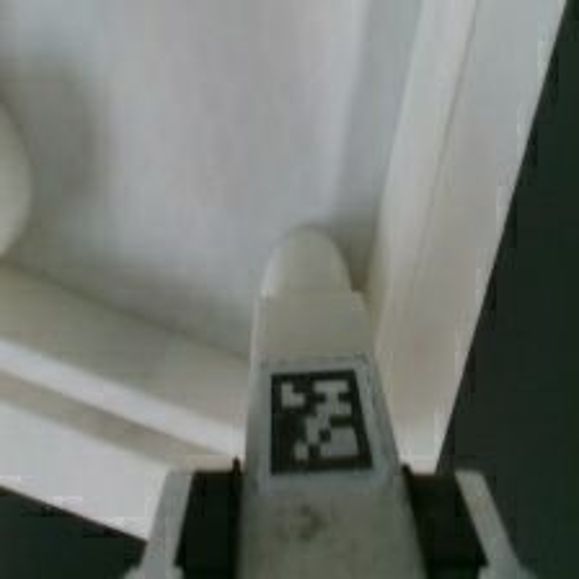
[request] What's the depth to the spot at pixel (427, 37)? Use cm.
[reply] 11.1 cm
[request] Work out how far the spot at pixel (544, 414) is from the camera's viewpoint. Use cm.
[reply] 15.2 cm
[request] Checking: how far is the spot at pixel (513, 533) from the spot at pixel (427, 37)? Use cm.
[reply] 12.1 cm
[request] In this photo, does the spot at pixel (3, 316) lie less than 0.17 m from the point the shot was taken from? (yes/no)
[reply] yes
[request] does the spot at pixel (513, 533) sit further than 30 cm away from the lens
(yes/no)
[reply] no
